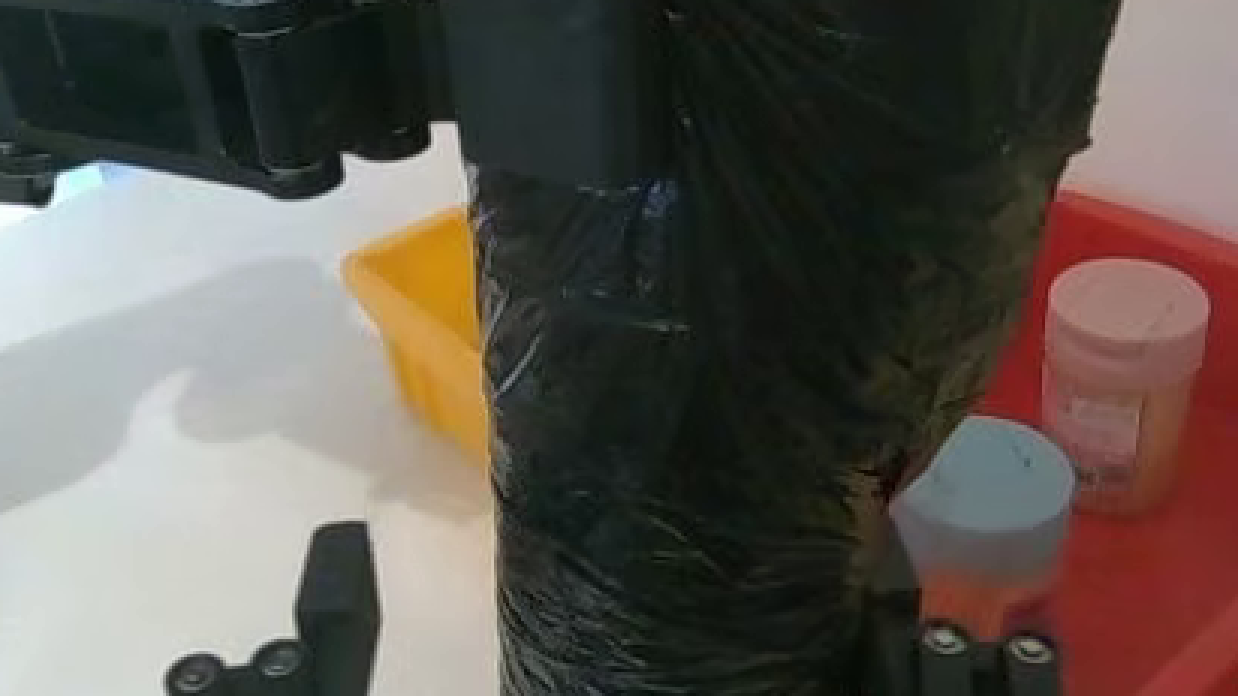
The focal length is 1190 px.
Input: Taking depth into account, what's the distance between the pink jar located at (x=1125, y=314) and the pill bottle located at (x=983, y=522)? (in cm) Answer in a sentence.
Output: As the crow flies, the pink jar located at (x=1125, y=314) to the pill bottle located at (x=983, y=522) is 11.4 cm.
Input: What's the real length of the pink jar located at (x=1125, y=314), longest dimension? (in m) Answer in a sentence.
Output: The length of the pink jar located at (x=1125, y=314) is about 0.089 m.
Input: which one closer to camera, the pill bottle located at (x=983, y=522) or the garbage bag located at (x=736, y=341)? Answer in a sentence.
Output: In the depth comparison of the pill bottle located at (x=983, y=522) and the garbage bag located at (x=736, y=341), the closer one is the garbage bag.
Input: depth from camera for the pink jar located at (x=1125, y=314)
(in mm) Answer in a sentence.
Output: Measured from the camera, the pink jar located at (x=1125, y=314) is 389 mm away.
